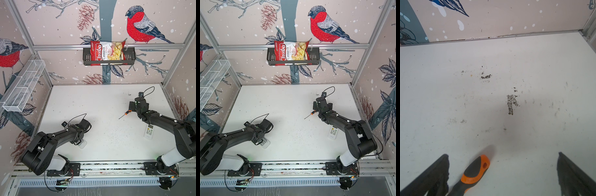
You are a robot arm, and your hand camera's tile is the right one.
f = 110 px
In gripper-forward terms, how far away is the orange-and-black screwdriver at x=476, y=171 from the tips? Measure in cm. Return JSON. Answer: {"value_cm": 3.8}
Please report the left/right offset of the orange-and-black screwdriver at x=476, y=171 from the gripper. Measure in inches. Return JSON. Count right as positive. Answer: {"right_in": -1.5}
